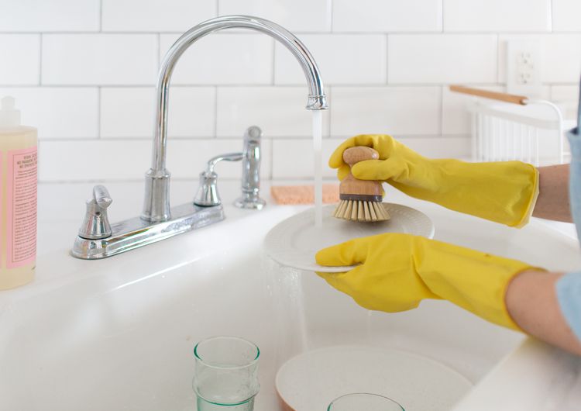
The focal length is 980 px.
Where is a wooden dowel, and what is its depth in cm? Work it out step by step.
Location: (490, 94)
Edge pixels: (450, 87), (526, 101)
Size in the image = √((526 − 450)² + (101 − 87)²) = 77 px
Actual size ≈ 11.5 cm
Distance = focal length × actual size ÷ size in the image = 980 × 11.5 ÷ 77 = 146.4 cm
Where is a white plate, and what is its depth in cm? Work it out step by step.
Location: (369, 377)
Edge pixels: (277, 375), (471, 383)
Size in the image = √((471 − 277)² + (383 − 375)²) = 194 px
Actual size ≈ 25.1 cm
Distance = focal length × actual size ÷ size in the image = 980 × 25.1 ÷ 194 = 126.8 cm
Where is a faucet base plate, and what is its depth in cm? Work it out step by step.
Location: (146, 231)
Edge pixels: (70, 253), (222, 209)
Size in the image = √((222 − 70)² + (253 − 209)²) = 158 px
Actual size ≈ 20.3 cm
Distance = focal length × actual size ÷ size in the image = 980 × 20.3 ÷ 158 = 125.9 cm
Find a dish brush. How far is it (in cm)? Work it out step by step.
Location: (360, 191)
Edge pixels: (357, 146), (362, 221)
Size in the image = √((362 − 357)² + (221 − 146)²) = 75 px
Actual size ≈ 8.6 cm
Distance = focal length × actual size ÷ size in the image = 980 × 8.6 ÷ 75 = 112.4 cm
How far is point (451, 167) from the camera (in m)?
1.229
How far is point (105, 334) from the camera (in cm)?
115.9
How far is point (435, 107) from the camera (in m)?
1.668
